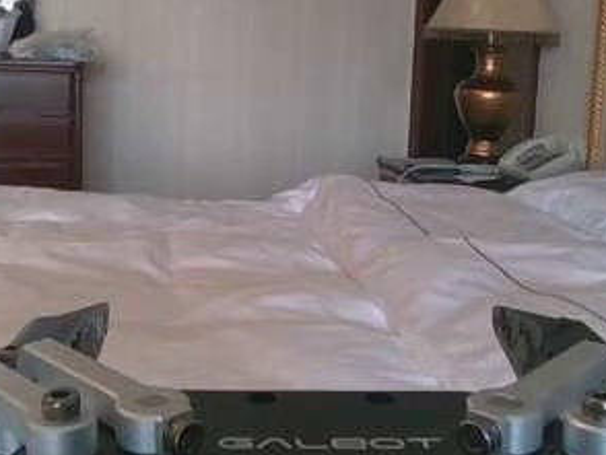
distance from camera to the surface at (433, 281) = 1.082 metres.
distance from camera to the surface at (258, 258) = 1.346 metres.
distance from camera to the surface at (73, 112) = 3.179 metres.
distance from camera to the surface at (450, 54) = 3.847 metres.
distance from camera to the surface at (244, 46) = 3.773 metres.
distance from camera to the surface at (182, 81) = 3.740 metres.
